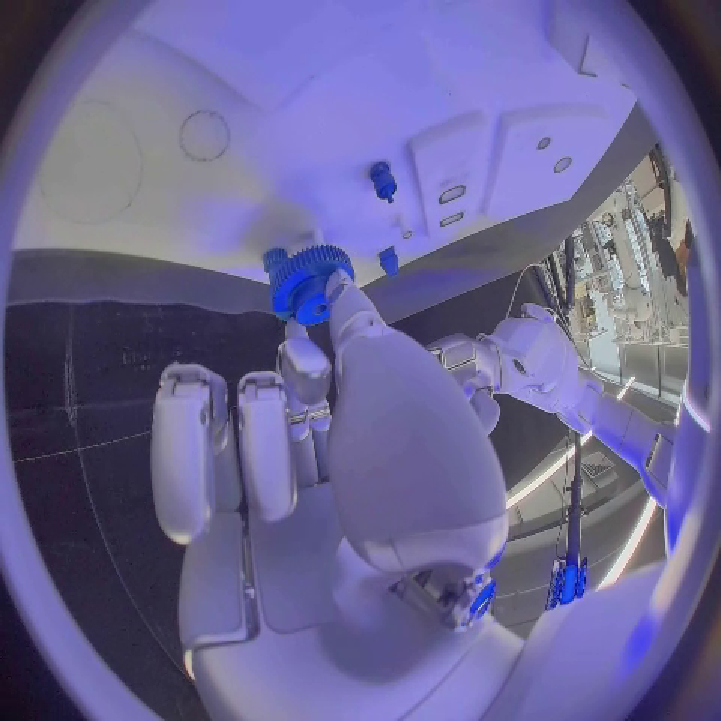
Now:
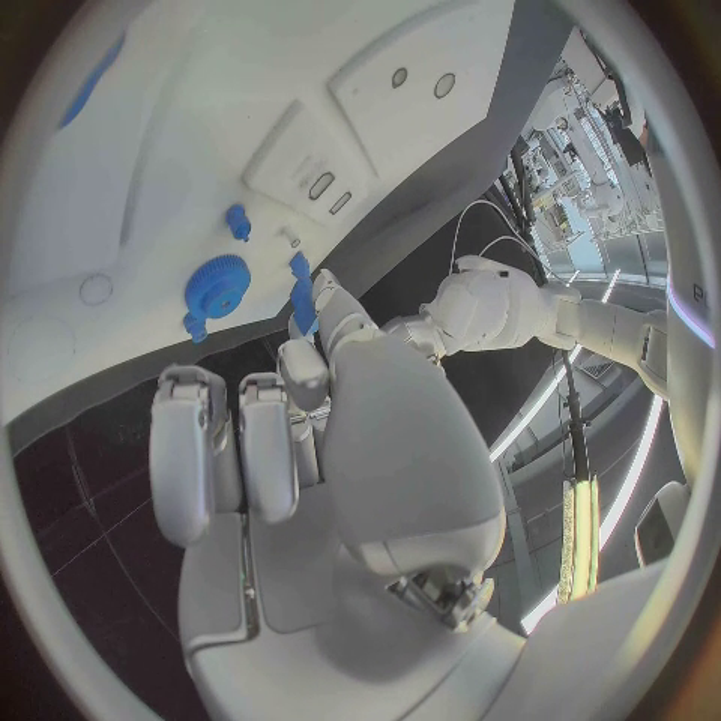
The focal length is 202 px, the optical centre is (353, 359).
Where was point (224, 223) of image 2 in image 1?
[369, 173]
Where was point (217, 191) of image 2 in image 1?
[387, 137]
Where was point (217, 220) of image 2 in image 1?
[366, 165]
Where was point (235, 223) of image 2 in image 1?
[380, 181]
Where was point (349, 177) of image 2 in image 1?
[470, 200]
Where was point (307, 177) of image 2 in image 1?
[450, 180]
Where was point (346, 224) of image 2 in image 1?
[437, 241]
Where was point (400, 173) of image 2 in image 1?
[497, 217]
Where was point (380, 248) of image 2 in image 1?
[442, 279]
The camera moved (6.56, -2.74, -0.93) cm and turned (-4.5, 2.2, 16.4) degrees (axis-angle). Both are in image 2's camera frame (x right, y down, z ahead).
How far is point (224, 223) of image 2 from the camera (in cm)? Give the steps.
In image 1: (369, 173)
Lens distortion: too large to triangulate
Estimated depth ≈ 11.0 cm
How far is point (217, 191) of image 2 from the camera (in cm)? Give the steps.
In image 1: (387, 137)
Lens distortion: too large to triangulate
Estimated depth ≈ 8.7 cm
